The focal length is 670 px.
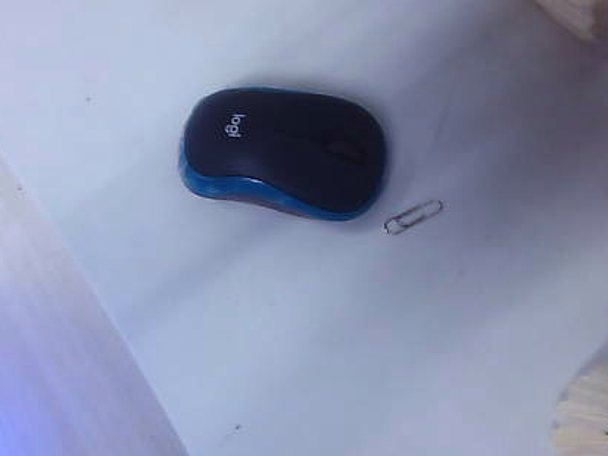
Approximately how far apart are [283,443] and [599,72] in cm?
22.7

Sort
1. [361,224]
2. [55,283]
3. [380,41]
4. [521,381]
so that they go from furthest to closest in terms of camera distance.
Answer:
[55,283]
[380,41]
[361,224]
[521,381]

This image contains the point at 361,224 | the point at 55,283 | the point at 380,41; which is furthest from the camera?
the point at 55,283

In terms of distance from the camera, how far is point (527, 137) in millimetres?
319

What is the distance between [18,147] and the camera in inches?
13.58

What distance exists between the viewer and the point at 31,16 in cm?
37.0

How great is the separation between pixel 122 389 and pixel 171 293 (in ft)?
0.264

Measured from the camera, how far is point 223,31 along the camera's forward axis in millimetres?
353

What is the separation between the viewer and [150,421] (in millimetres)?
351

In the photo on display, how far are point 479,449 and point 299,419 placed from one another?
0.075 m

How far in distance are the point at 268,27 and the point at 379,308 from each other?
0.159 m

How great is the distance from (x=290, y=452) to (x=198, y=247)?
10.2cm

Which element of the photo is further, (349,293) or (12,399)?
(12,399)

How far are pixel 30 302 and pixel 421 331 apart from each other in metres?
0.223

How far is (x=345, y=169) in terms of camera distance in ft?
0.969

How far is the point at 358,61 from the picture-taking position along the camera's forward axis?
0.340 metres

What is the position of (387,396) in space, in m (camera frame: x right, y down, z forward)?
(0.036, 0.072, 0.289)

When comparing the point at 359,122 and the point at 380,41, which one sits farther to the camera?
the point at 380,41

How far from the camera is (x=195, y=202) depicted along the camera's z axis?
32.5 centimetres

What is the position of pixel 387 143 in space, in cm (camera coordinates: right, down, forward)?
(4.1, -4.1, 32.4)

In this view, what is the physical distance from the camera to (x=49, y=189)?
1.100 feet

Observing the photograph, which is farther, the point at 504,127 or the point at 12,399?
the point at 12,399

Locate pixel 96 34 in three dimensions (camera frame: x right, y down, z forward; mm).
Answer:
(-113, -106, 361)
